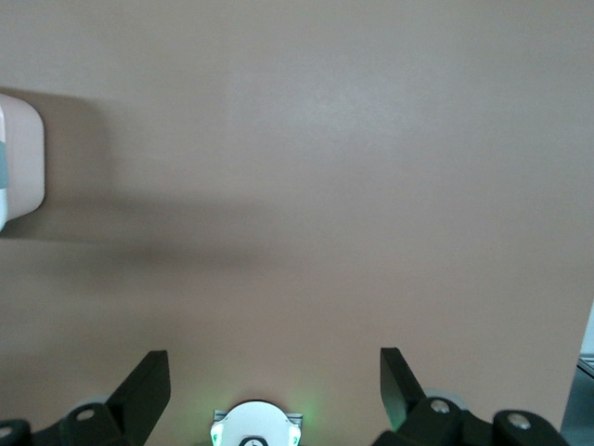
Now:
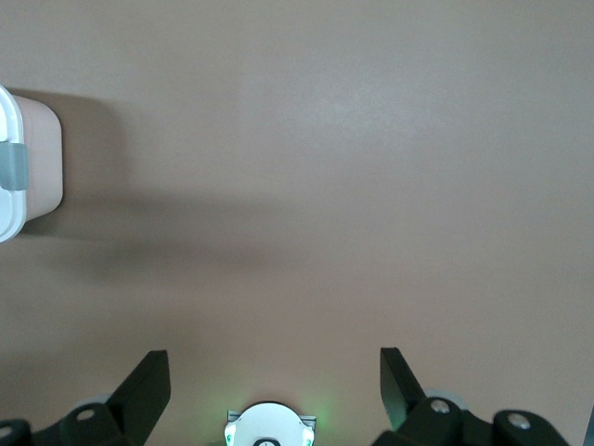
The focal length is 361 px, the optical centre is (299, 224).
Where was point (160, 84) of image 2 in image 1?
[145, 82]
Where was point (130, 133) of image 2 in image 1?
[114, 132]
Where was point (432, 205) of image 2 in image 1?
[415, 204]
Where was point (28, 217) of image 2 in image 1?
[9, 217]
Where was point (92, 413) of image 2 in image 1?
on the gripper
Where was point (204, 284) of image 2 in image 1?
[190, 284]
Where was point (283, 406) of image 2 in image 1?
[270, 404]
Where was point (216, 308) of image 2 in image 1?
[203, 307]
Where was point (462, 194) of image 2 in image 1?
[445, 194]
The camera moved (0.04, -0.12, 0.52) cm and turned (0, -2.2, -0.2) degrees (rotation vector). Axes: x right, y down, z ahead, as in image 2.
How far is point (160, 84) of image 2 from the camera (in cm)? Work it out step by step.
Match in image 1: (145, 82)
Lens distortion: small
Corrected for the turn = (145, 82) rotated by (0, 2.2, 0.2) degrees = (162, 84)
Shift in x = 162 - 160 = 2 px, too small to triangulate
Depth by eye ≈ 61.3 cm
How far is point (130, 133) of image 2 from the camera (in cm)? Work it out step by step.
Match in image 1: (114, 132)
Lens distortion: small
Corrected for the turn = (114, 132) rotated by (0, 2.2, 0.2) degrees = (131, 133)
Shift in x = 131 - 130 = 1 px, too small to triangulate
Depth by eye ≈ 63.0 cm
